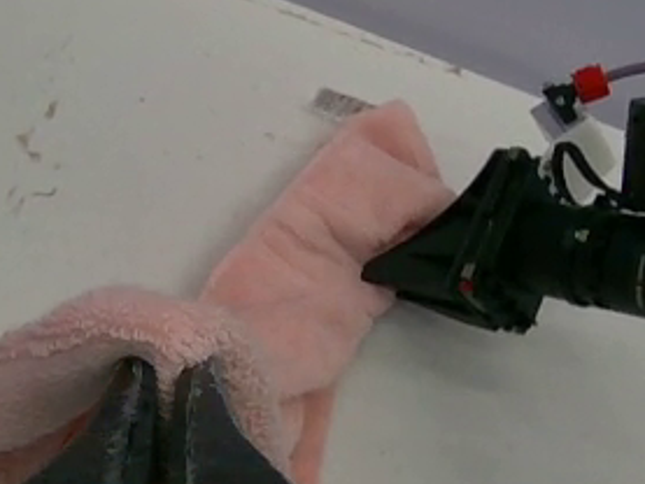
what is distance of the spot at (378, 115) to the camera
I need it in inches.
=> The spot at (378, 115) sits about 26.6 inches away.
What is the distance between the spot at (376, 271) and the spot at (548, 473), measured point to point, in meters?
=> Roughly 0.177 meters.
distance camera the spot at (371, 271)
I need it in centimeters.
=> It's roughly 59.4 centimeters from the lens.
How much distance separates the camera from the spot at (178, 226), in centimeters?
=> I'd say 57.2 centimeters.
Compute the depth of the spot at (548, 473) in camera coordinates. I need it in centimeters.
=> The camera is 61.7 centimeters from the spot at (548, 473).
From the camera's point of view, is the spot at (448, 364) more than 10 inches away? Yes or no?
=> Yes.
